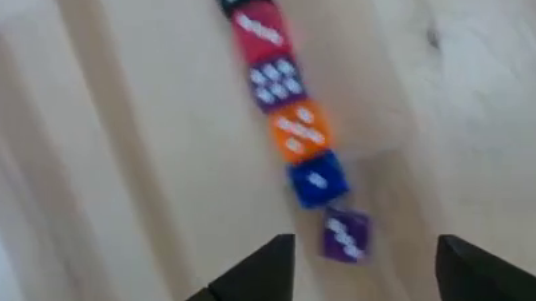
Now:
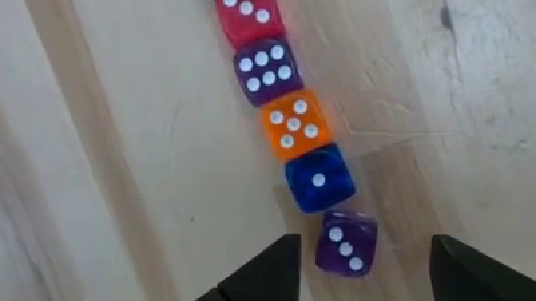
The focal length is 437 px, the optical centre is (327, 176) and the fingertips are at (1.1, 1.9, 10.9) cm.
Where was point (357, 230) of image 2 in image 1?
[354, 223]
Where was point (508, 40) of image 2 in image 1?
[487, 58]
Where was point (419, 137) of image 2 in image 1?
[409, 141]
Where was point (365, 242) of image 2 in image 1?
[360, 233]
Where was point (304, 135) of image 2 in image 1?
[307, 140]
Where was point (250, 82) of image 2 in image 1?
[261, 92]
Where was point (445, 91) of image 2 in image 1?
[432, 102]
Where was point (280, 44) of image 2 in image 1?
[287, 61]
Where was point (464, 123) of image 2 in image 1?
[449, 130]
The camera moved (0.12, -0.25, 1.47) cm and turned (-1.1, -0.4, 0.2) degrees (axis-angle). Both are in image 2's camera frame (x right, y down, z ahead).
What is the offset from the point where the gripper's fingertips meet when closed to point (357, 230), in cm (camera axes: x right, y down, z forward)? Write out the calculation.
Same point in image 1: (354, 223)
Lens distortion: small
Without the rotation = (354, 223) rotated by (1.1, 0.4, -0.2) degrees = (357, 214)
Shift in y = 214 - 230 = -16 px
Pixels from centre = 214 - 176 = 38 px
Depth = (focal length * move down - pixels from centre * move ahead) / shift = (437 * (-0.25) - 38 * 1.47) / (-16) = (-109.25 - 55.86) / (-16) = -165.11 / (-16) = 10.3 cm
Right of the camera = (x - centre x) * depth / focal length = (357 - 327) * 10.3 / 437 = 0.7 cm
Down from the camera = (y - centre y) * depth / focal length = (230 - 176) * 10.3 / 437 = 1.3 cm
From the fingertips = (right, down, depth) - fingertips = (0.7, 1.3, 10.3) - (1.1, 1.9, 10.9) = (-0.4, -0.6, -0.6) cm
If I closed now, would that point be between the fingertips? yes
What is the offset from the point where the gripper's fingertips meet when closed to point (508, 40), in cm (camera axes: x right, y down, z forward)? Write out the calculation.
Same point in image 1: (487, 58)
Lens distortion: small
Without the rotation = (487, 58) rotated by (1.1, 0.4, -0.2) degrees = (491, 48)
Shift in x = 491 - 508 = -17 px
Pixels from centre = 491 - 327 = 164 px
Depth = (focal length * move right - pixels from centre * move ahead) / shift = (437 * 0.12 - 164 * 1.47) / (-17) = (52.44 - 241.08) / (-17) = -188.64 / (-17) = 11.1 cm
Right of the camera = (x - centre x) * depth / focal length = (508 - 327) * 11.1 / 437 = 4.6 cm
Down from the camera = (y - centre y) * depth / focal length = (40 - 176) * 11.1 / 437 = -3.5 cm
From the fingertips = (right, down, depth) - fingertips = (4.6, -3.5, 11.1) - (1.1, 1.9, 10.9) = (3.5, -5.4, 0.2) cm
If I closed now, would that point be between the fingertips? no
